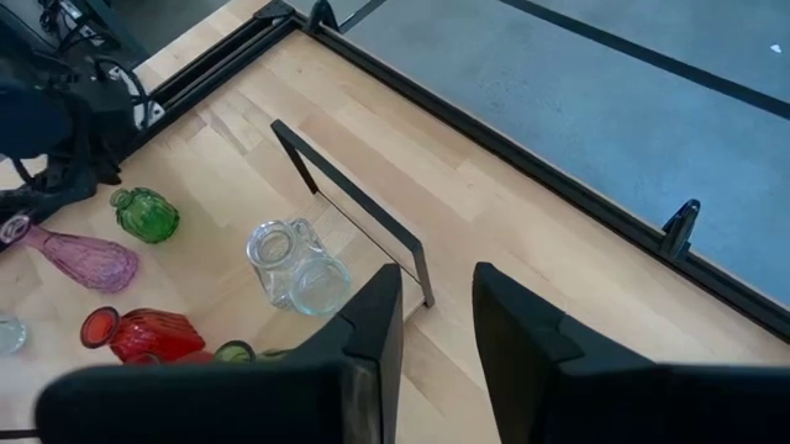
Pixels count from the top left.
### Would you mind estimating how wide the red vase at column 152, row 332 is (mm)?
A grasp on the red vase at column 152, row 332 requires a jaw opening of about 47 mm.

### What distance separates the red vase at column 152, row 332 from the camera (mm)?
Measured from the camera, the red vase at column 152, row 332 is 385 mm away.

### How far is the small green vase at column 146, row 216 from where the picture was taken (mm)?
The picture puts the small green vase at column 146, row 216 at a depth of 539 mm.

